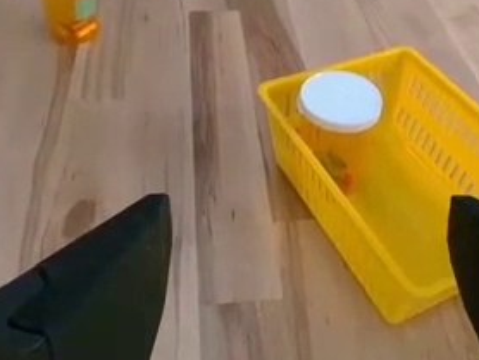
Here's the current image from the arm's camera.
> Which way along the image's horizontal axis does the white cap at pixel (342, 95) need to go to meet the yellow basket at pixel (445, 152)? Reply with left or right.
right
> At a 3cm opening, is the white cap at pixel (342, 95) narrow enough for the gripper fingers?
no
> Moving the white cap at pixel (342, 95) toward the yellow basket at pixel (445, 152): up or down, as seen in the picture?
down
